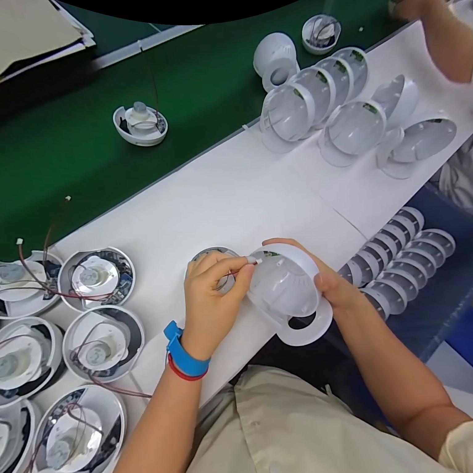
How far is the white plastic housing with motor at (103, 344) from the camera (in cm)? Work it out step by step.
Opposite edges: (62, 344), (144, 344)
Actual size ≈ 12.1 cm
Apparent size = 144 - 62 = 82 px
Focal length ≈ 220 px
Distance = focal length * actual size / apparent size = 220 * 12.1 / 82 = 32.5 cm
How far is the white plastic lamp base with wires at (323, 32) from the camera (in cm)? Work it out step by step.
Opposite edges: (321, 14), (321, 55)
Actual size ≈ 12.0 cm
Apparent size = 55 - 14 = 41 px
Distance = focal length * actual size / apparent size = 220 * 12.0 / 41 = 64.4 cm
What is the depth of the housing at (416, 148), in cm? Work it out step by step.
Opposite edges: (381, 171), (446, 118)
Actual size ≈ 18.4 cm
Apparent size = sqrt((446 - 381)^2 + (171 - 118)^2) = 84 px
Distance = focal length * actual size / apparent size = 220 * 18.4 / 84 = 48.2 cm
